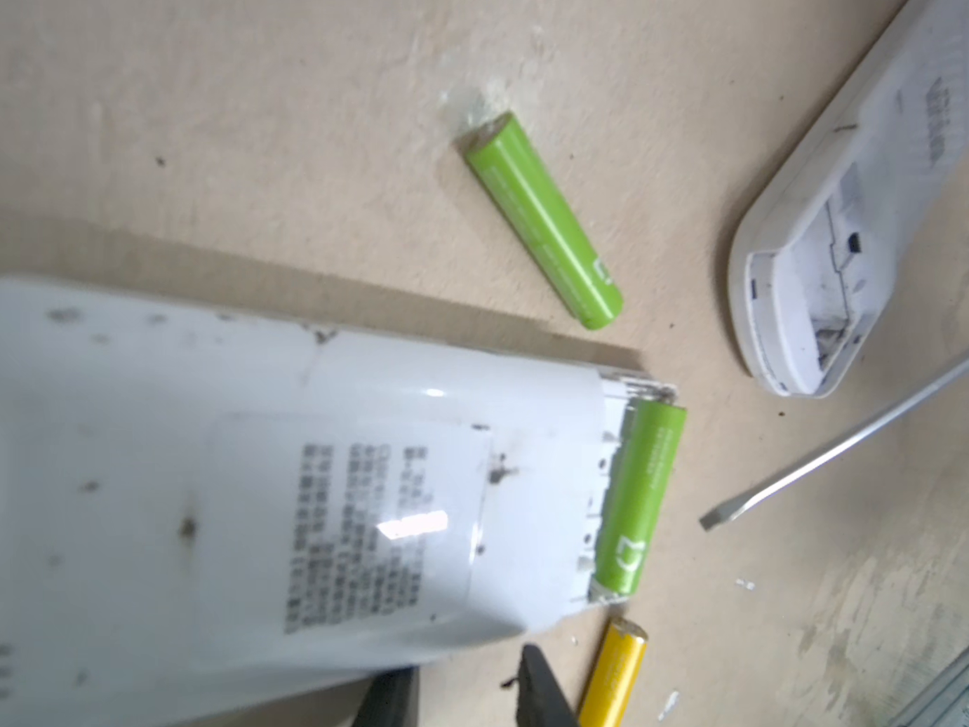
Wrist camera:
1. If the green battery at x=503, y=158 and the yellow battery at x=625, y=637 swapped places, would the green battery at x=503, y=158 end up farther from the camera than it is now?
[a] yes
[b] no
[a]
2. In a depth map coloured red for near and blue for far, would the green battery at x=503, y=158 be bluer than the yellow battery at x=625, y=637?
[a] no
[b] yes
[a]
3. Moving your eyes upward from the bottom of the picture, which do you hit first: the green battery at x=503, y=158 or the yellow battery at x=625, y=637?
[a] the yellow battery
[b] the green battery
[a]
